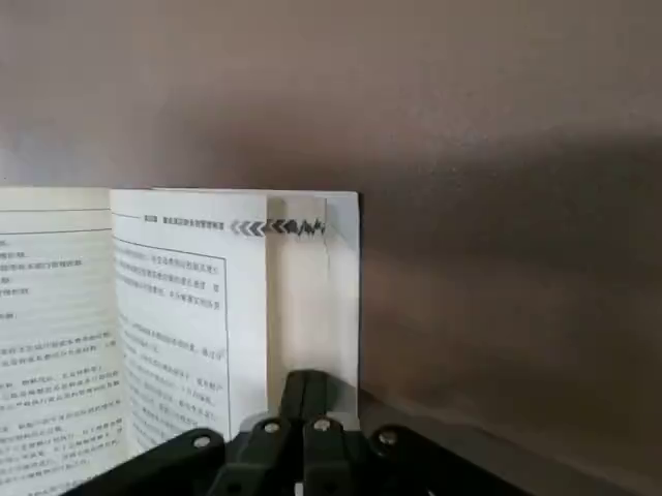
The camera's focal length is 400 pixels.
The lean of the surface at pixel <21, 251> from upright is 17 deg.
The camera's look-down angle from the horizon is 46 deg.
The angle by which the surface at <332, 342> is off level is 16 deg.
